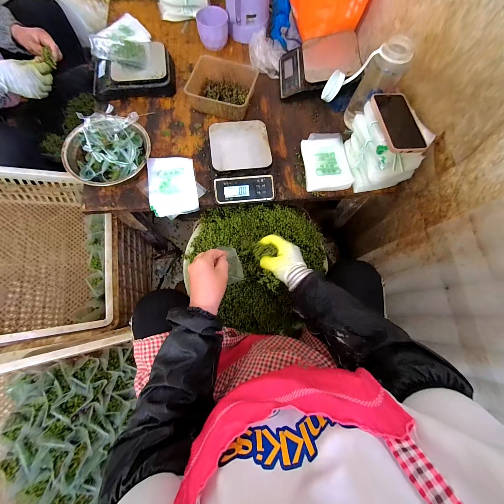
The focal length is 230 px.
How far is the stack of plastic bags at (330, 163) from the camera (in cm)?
59.5
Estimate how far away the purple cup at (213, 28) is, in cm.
69.4
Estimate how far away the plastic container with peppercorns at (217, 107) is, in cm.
62.8
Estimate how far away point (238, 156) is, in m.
0.542
